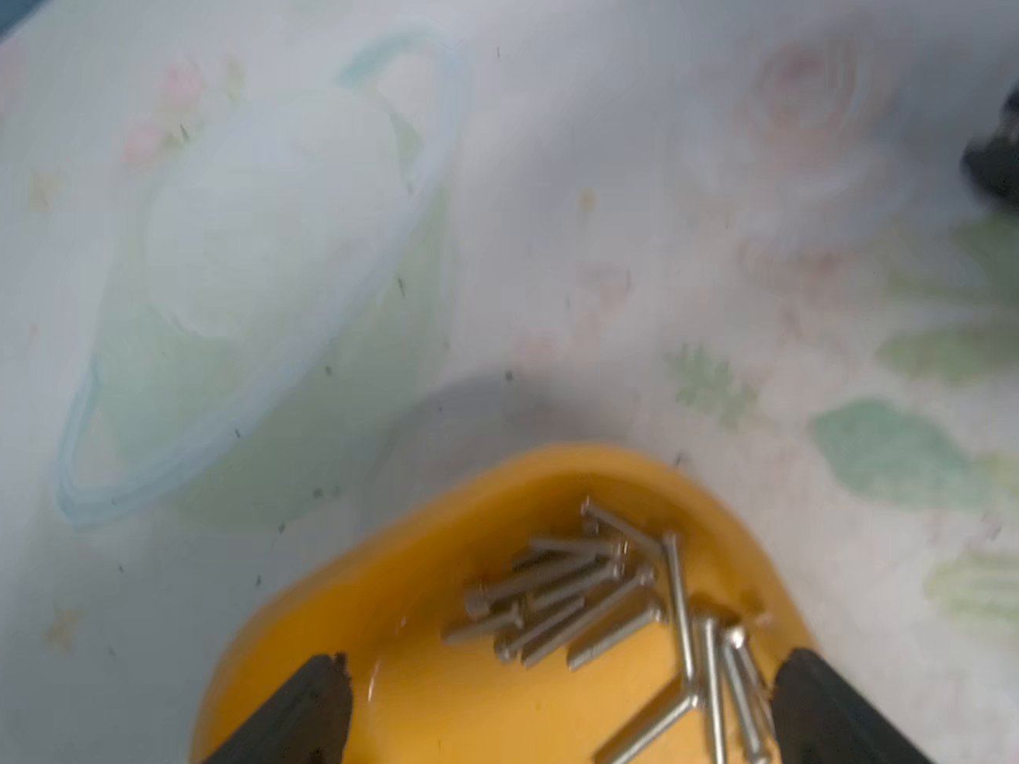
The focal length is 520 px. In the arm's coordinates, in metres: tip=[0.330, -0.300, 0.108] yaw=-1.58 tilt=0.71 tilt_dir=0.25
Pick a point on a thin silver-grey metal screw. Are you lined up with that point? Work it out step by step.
Thin silver-grey metal screw: at (583, 651)
Where the gripper would land, going straight down: (615, 576)
Error right in the picture ≈ -0.011 m
Error up in the picture ≈ -0.023 m
Picture right, in the arm's axes = (cos(yaw), sin(yaw)) = (cos(-1.58), sin(-1.58)) = (-0.009, -1.000)
Picture up, in the arm's axes = (-sin(yaw), cos(yaw)) = (1.000, -0.009)
Move = error right · picture right + error up · picture up = -0.011 · (-0.009, -1.000) + (-0.023) · (1.000, -0.009) = (-0.023, 0.011) m
Target = tip + move = (0.330, -0.300) + (-0.023, 0.011) = (0.307, -0.289) m
Length of the move = √((-0.023)² + 0.011²) = 0.025 m
Lined up (within 0.02 m)? 0.025 ≥ 0.02, so no
